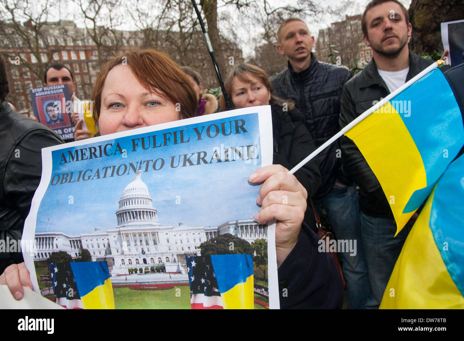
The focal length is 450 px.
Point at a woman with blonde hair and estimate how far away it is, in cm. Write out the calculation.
Position in the image: (283, 126)
Edges: (238, 65), (315, 223)
Size in pixels = √((315 - 238)² + (223 - 65)²) = 176 px
True size ≈ 83.0 cm
Depth = focal length · true size / size in pixels = 450 · 83.0 / 176 = 212.2 cm
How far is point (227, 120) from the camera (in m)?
1.162
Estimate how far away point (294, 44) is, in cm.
272.7
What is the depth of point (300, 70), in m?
2.697
